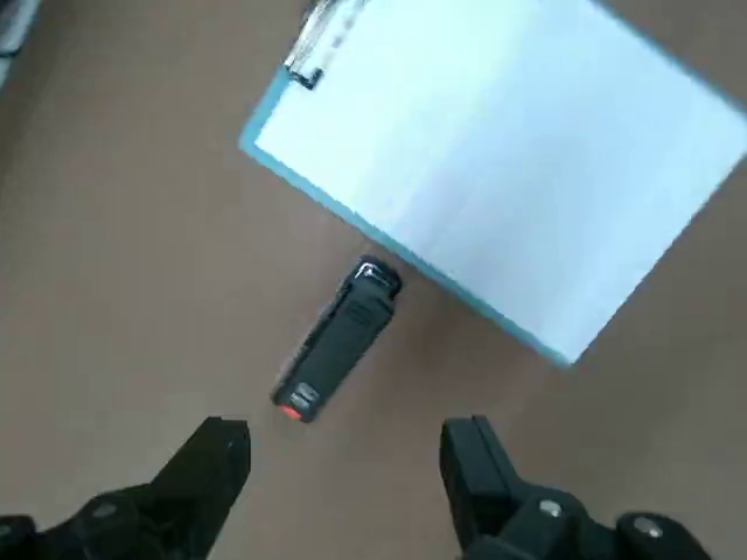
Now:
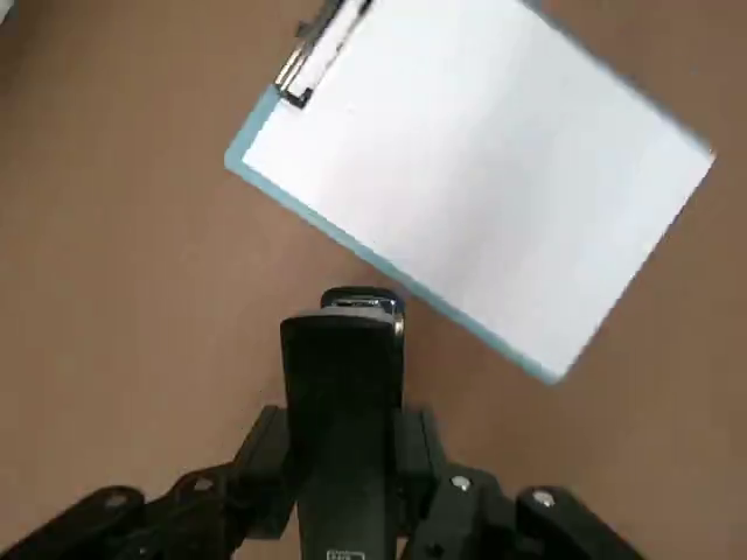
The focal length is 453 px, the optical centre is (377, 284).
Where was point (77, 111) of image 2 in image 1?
[102, 98]
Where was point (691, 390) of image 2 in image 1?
[717, 379]
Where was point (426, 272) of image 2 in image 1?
[437, 254]
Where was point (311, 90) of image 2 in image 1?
[320, 70]
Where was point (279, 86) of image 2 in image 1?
[289, 68]
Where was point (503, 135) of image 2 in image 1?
[520, 112]
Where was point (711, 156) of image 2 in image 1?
out of view
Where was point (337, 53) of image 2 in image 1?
[346, 29]
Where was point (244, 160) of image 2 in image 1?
[256, 143]
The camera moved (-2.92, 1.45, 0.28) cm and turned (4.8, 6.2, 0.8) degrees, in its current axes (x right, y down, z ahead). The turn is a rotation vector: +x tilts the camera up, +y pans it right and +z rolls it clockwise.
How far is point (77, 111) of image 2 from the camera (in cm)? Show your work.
In image 1: (102, 98)
Lens distortion: small
Corrected for the turn = (102, 98) rotated by (-4.8, -6.2, -0.8) degrees = (38, 133)
Parallax in x = 38 - 77 = -39 px
Pixels from centre = 38 - 377 = -339 px
Depth = (focal length · move right - pixels from centre · move ahead) / parallax = (453 · (-2.92) - (-339) · 0.28) / (-39) = (-1322.76 - (-94.92)) / (-39) = -1227.84 / (-39) = 31.5 cm
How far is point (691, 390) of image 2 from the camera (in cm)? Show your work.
In image 1: (717, 379)
Lens distortion: small
Corrected for the turn = (717, 379) rotated by (-4.8, -6.2, -0.8) degrees = (653, 407)
Parallax in x = 653 - 691 = -38 px
Pixels from centre = 653 - 377 = 276 px
Depth = (focal length · move right - pixels from centre · move ahead) / parallax = (453 · (-2.92) - 276 · 0.28) / (-38) = (-1322.76 - 77.28) / (-38) = -1400.04 / (-38) = 36.8 cm
